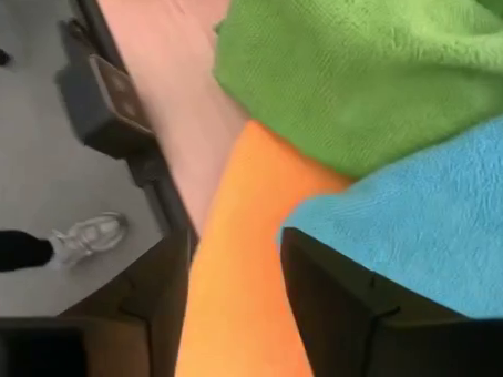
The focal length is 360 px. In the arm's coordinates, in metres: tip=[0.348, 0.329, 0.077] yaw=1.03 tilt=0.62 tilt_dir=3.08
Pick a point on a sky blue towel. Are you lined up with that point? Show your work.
Sky blue towel: pixel (449, 222)
Where the gripper would land if lowered straight down: (277, 243)
Error right in the picture ≈ 0.073 m
Error up in the picture ≈ 0.009 m
Picture right, in the arm's axes = (cos(yaw), sin(yaw)) = (cos(1.03), sin(1.03)) = (0.515, 0.857)
Picture up, in the arm's axes = (-sin(yaw), cos(yaw)) = (-0.857, 0.515)
Move = error right · picture right + error up · picture up = 0.073 · (0.515, 0.857) + 0.009 · (-0.857, 0.515) = (0.030, 0.067) m
Goal = tip + move = (0.348, 0.329) + (0.030, 0.067) = (0.378, 0.396) m
Distance to move = √(0.030² + 0.067²) = 0.073 m
Lined up (within 0.02 m)? 0.073 ≥ 0.02, so no
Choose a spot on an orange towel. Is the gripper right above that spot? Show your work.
Orange towel: pixel (239, 343)
Where the gripper would land if lowered straight down: (277, 243)
Error right in the picture ≈ -0.021 m
Error up in the picture ≈ -0.050 m
Picture right, in the arm's axes = (cos(yaw), sin(yaw)) = (cos(1.03), sin(1.03)) = (0.515, 0.857)
Picture up, in the arm's axes = (-sin(yaw), cos(yaw)) = (-0.857, 0.515)
Move = error right · picture right + error up · picture up = -0.021 · (0.515, 0.857) + (-0.050) · (-0.857, 0.515) = (0.032, -0.044) m
Goal = tip + move = (0.348, 0.329) + (0.032, -0.044) = (0.380, 0.285) m
Distance to move = √(0.032² + (-0.044)²) = 0.054 m
Lined up (within 0.02 m)? 0.054 ≥ 0.02, so no
